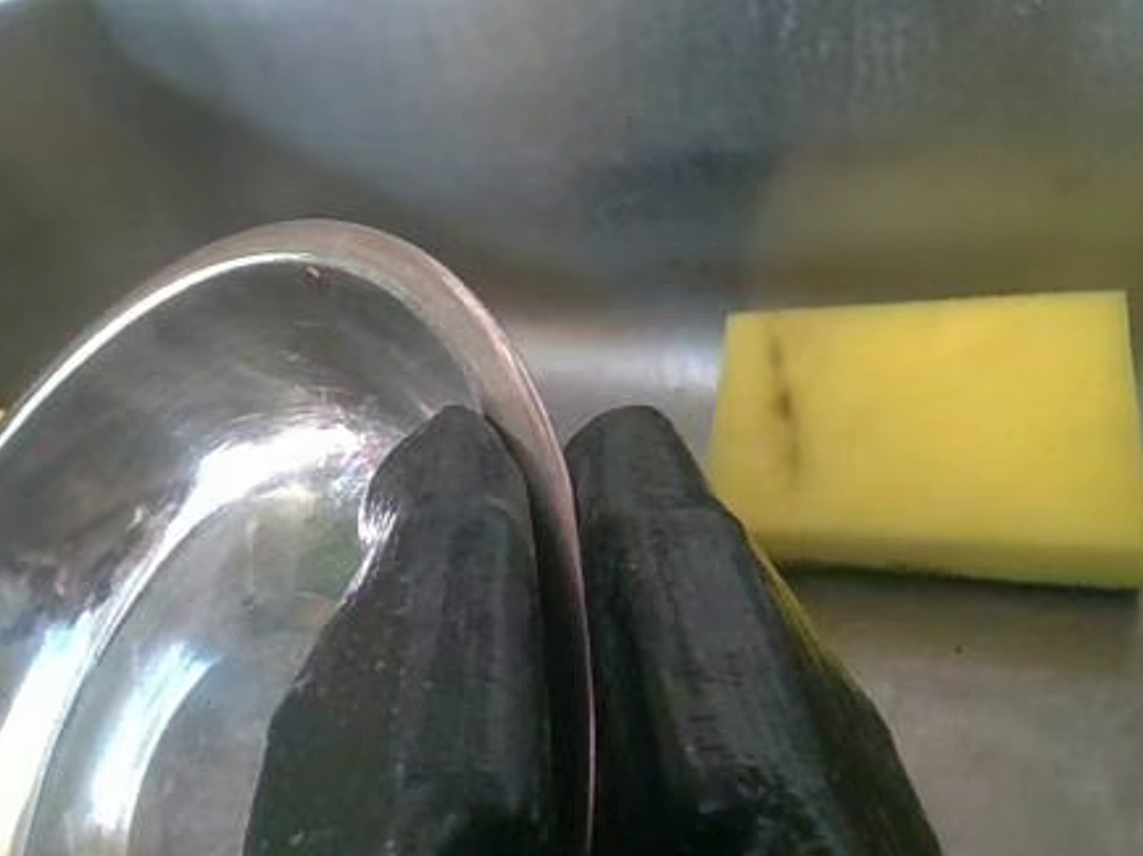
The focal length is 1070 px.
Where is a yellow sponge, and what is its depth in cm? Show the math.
Pixel: (930, 435)
Edge pixels: (922, 302), (935, 575)
Apparent size = √((935 - 922)² + (575 - 302)²) = 273 px
Real size ≈ 6.7 cm
Distance = focal length · real size / apparent size = 1070 · 6.7 / 273 = 26.3 cm
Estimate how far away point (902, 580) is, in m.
0.249
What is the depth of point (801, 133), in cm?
24.2
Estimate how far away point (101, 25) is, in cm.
29.4
